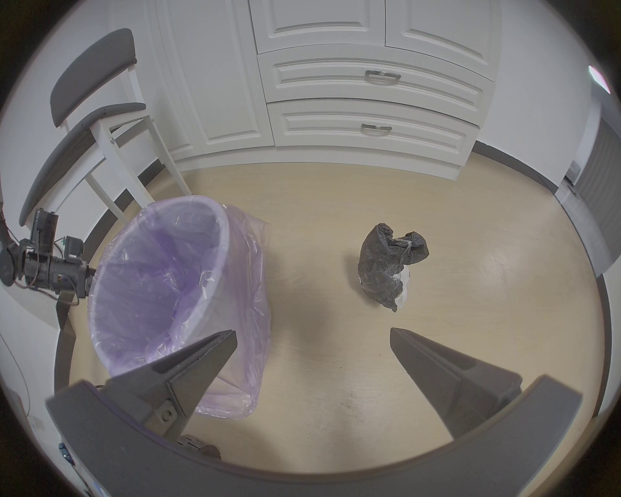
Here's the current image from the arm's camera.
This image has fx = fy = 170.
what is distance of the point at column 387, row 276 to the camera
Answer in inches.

9.6 in.

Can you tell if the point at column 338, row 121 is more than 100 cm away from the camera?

Nope.

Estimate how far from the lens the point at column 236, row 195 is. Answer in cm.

59.4 cm.

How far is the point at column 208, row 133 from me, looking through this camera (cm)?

60.4 cm.

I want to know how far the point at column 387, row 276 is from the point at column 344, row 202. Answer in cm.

33.6 cm.

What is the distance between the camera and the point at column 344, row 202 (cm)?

51.9 cm.

